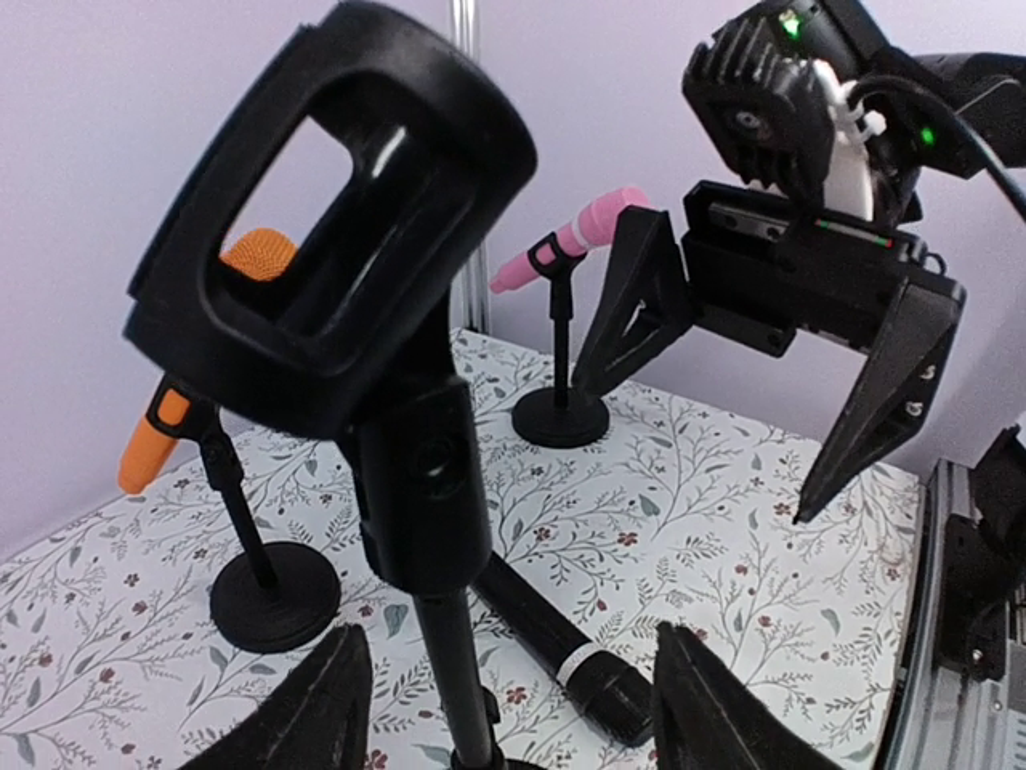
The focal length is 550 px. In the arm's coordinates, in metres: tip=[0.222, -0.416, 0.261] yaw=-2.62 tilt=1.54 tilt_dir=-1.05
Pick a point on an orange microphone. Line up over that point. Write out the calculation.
Orange microphone: pixel (262, 255)
Going straight down, the gripper lands at: (509, 653)
Gap right in the picture ≈ -0.128 m
Gap up in the picture ≈ 0.197 m
Picture right, in the arm's axes = (cos(yaw), sin(yaw)) = (cos(-2.62), sin(-2.62)) = (-0.867, -0.498)
Picture up, in the arm's axes = (-sin(yaw), cos(yaw)) = (0.498, -0.867)
Move = gap right · picture right + gap up · picture up = -0.128 · (-0.867, -0.498) + 0.197 · (0.498, -0.867) = (0.209, -0.107) m
New position = tip + move = (0.222, -0.416) + (0.209, -0.107) = (0.431, -0.523) m
Length of the move = √(0.209² + (-0.107)²) = 0.235 m
Already lined up (within 0.02 m)? 0.235 ≥ 0.02, so no
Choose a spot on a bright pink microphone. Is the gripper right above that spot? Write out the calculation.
Bright pink microphone: pixel (589, 231)
Going straight down, the gripper lands at: (509, 653)
Gap right in the picture ≈ 0.070 m
Gap up in the picture ≈ 0.427 m
Picture right, in the arm's axes = (cos(yaw), sin(yaw)) = (cos(-2.62), sin(-2.62)) = (-0.867, -0.498)
Picture up, in the arm's axes = (-sin(yaw), cos(yaw)) = (0.498, -0.867)
Move = gap right · picture right + gap up · picture up = 0.070 · (-0.867, -0.498) + 0.427 · (0.498, -0.867) = (0.152, -0.405) m
New position = tip + move = (0.222, -0.416) + (0.152, -0.405) = (0.374, -0.821) m
Length of the move = √(0.152² + (-0.405)²) = 0.433 m
Lined up (within 0.02 m)? 0.433 ≥ 0.02, so no
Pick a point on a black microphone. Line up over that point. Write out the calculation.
Black microphone: pixel (600, 682)
Going straight down, the gripper lands at: (509, 653)
Gap right in the picture ≈ 0.054 m
Gap up in the picture ≈ 0.119 m (measured parallel to the ground, though from here the point appears below the landing spot)
Picture right, in the arm's axes = (cos(yaw), sin(yaw)) = (cos(-2.62), sin(-2.62)) = (-0.867, -0.498)
Picture up, in the arm's axes = (-sin(yaw), cos(yaw)) = (0.498, -0.867)
Move = gap right · picture right + gap up · picture up = 0.054 · (-0.867, -0.498) + 0.119 · (0.498, -0.867) = (0.012, -0.130) m
New position = tip + move = (0.222, -0.416) + (0.012, -0.130) = (0.234, -0.546) m
Length of the move = √(0.012² + (-0.130)²) = 0.131 m
Already lined up (within 0.02 m)? 0.131 ≥ 0.02, so no
